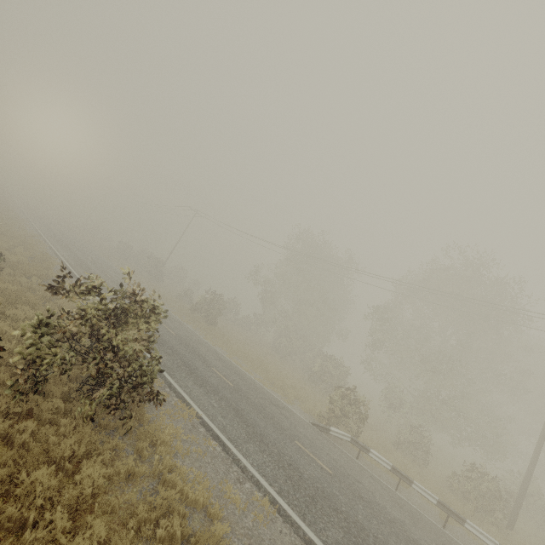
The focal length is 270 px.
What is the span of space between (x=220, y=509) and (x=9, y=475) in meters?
4.24

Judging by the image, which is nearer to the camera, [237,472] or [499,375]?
[237,472]

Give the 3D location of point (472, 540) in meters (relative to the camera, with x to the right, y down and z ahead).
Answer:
(8.44, 11.33, 11.52)

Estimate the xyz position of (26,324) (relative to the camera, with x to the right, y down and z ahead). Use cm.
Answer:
(-567, 119, 629)

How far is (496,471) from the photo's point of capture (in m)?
30.6

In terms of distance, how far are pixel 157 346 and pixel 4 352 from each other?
7181 mm

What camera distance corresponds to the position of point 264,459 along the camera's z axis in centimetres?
895

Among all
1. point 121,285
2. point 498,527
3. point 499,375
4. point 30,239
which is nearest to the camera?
point 121,285

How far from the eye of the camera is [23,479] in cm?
491

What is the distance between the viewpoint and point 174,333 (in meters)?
17.7

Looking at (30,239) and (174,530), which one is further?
(30,239)

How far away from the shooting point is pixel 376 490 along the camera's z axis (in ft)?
35.4

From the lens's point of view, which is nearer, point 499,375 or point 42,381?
point 42,381

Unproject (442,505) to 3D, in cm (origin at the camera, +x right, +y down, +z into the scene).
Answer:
(702, 963, 1127)

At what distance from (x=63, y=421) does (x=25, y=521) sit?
7.89ft

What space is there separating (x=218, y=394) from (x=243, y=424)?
2.00 m

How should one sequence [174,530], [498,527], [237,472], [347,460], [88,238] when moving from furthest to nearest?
[88,238] > [498,527] > [347,460] > [237,472] > [174,530]

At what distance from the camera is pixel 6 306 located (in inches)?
405

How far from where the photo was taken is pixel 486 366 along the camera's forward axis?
25.0m

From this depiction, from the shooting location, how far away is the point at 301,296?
3247 centimetres

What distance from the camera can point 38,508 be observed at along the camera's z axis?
4.45 metres

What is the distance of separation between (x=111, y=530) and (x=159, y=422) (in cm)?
338

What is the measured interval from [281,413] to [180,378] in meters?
5.45
